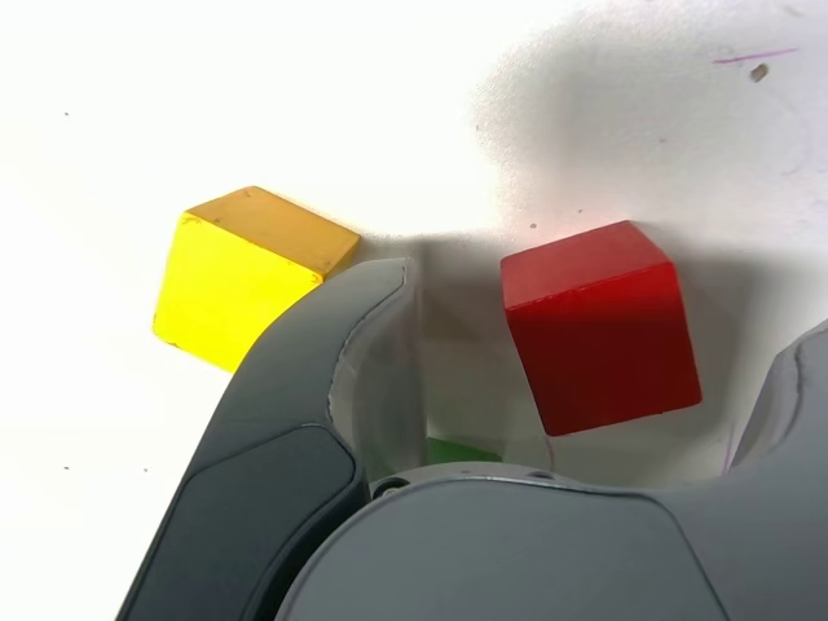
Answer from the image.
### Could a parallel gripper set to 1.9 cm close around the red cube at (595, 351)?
No

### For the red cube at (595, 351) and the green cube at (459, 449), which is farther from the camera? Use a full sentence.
Checking the red cube at (595, 351) against the green cube at (459, 449), the farther from the camera turns out to be the green cube.

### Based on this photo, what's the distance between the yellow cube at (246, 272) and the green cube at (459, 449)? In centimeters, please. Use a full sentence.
Going straight from the yellow cube at (246, 272) to the green cube at (459, 449) covers 10.5 cm.

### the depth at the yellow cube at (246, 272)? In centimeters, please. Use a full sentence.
The yellow cube at (246, 272) lies at roughly 13.0 cm from the camera.

